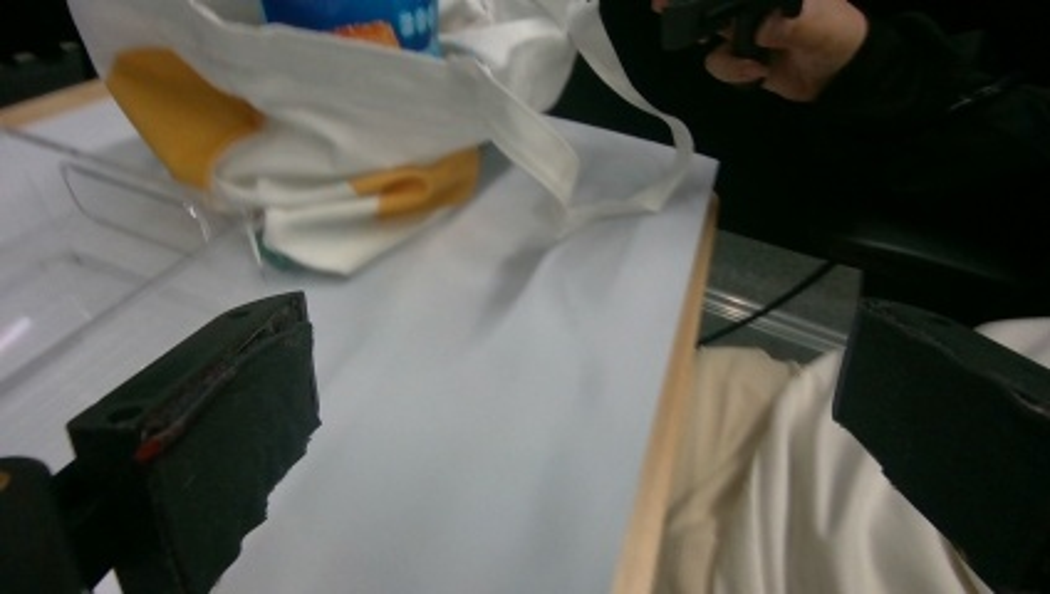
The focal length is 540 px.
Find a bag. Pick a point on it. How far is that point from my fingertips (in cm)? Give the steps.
Where the fingertips would meet: at (571, 333), depth: about 11.4 cm
Bag: at (323, 129), depth: about 28.6 cm
Forward = object depth - fingertip depth = 28.6 - 11.4 = 17.2 cm
Right of the fingertips: about -11.8 cm
Down from the fingertips: about -9.7 cm
Distance = sqrt(forward^2 + right^2 + down^2) = sqrt(17.2^2 + (-11.8)^2 + (-9.7)^2) = 23.0 cm
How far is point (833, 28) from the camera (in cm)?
33.1
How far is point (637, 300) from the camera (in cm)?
34.0
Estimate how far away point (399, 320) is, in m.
0.303
